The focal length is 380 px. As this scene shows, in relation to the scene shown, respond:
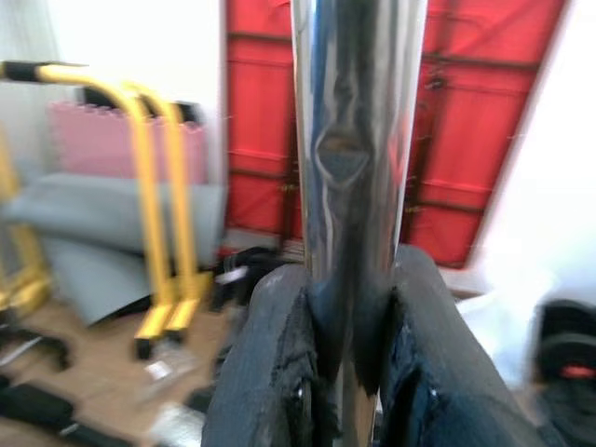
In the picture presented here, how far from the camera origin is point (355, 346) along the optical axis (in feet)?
0.25

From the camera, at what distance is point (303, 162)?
6.9 centimetres

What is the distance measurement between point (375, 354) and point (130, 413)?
1094 mm

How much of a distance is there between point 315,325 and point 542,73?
118.8 cm

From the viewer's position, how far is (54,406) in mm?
841

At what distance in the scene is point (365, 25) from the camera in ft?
0.24

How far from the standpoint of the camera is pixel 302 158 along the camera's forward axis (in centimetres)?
7.0

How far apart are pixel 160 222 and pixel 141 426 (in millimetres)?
535

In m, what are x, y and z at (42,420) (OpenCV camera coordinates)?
(-0.568, 0.446, 0.842)

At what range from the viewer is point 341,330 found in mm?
75

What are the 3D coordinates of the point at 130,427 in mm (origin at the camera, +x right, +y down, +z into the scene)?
(-412, 514, 931)

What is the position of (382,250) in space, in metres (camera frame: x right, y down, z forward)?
(0.015, 0.005, 0.067)

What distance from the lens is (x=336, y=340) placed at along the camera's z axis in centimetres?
7.6

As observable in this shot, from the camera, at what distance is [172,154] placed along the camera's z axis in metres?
1.02

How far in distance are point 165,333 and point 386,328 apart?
120.2cm

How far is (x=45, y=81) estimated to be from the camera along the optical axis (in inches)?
35.86
